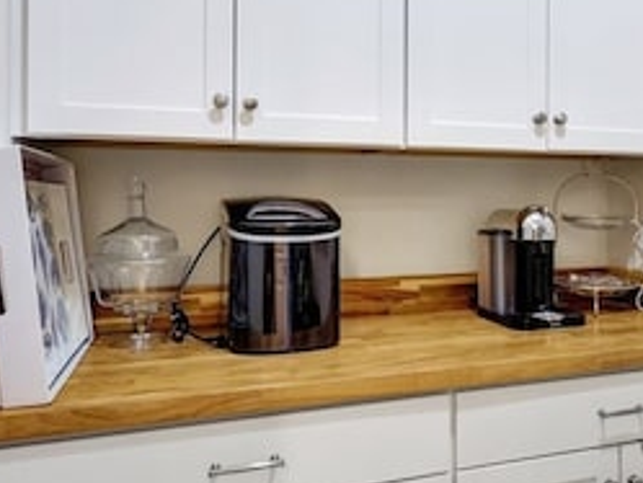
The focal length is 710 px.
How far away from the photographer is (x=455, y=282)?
199 cm

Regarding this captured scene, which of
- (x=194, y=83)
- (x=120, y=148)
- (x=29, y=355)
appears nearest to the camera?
(x=29, y=355)

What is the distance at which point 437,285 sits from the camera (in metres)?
1.98

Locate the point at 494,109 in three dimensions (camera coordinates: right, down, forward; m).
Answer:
(0.42, -0.32, 1.65)

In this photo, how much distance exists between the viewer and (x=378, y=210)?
6.40ft

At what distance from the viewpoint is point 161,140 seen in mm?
1502

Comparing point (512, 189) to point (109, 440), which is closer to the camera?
point (109, 440)

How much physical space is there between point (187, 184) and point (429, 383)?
83cm

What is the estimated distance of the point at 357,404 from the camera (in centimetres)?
133

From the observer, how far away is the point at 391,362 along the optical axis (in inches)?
55.3

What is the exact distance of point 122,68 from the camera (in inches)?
57.3

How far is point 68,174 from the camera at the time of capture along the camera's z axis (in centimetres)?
164

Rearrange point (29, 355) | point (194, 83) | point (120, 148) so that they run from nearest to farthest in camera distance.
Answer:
1. point (29, 355)
2. point (194, 83)
3. point (120, 148)

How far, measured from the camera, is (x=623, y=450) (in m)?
1.46

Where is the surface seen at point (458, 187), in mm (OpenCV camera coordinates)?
(402, -159, 2003)

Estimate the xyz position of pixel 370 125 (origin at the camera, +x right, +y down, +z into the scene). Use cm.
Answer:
(12, -26, 158)

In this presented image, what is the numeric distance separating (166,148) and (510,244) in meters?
0.87

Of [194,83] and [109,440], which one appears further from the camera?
[194,83]

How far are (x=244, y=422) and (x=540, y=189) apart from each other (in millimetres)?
1205

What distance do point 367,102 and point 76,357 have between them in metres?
0.77

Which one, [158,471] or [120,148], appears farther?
[120,148]

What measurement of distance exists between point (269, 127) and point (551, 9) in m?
0.76

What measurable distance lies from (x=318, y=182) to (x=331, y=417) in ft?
2.48
